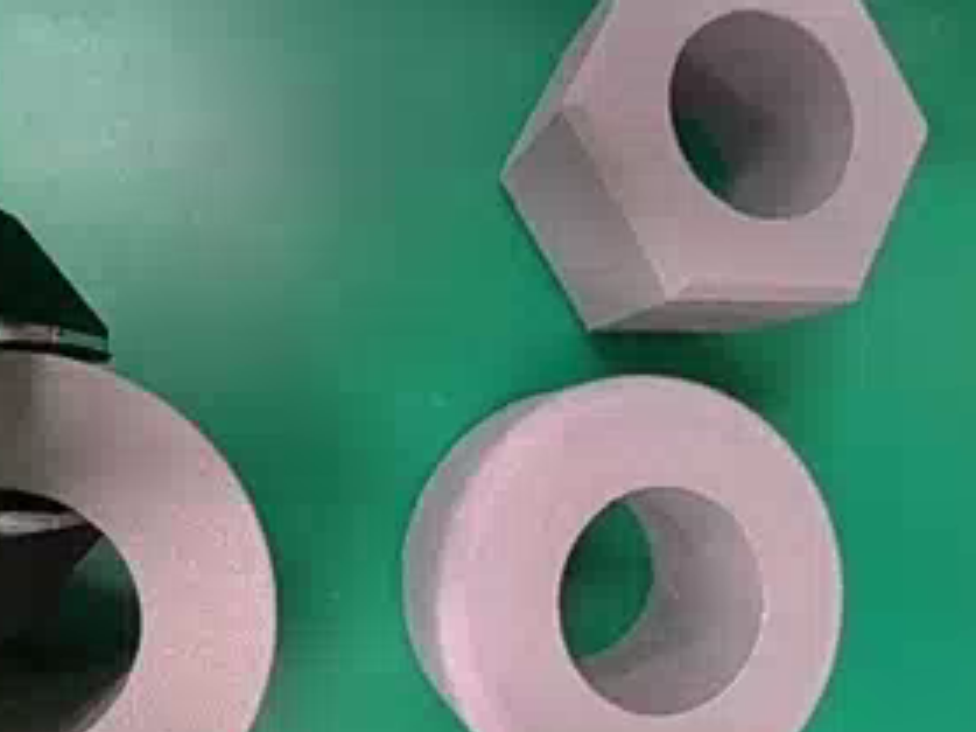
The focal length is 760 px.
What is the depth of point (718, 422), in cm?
17.4
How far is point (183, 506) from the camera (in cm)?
13.4
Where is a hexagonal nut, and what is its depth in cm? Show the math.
Pixel: (680, 201)
Edges: (508, 166), (911, 166)
Size in the image = 911 - 508 = 403 px
Physical size ≈ 9.9 cm
Distance from the camera = focal length · physical size / size in the image = 760 · 9.9 / 403 = 18.7 cm
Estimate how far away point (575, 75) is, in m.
0.174
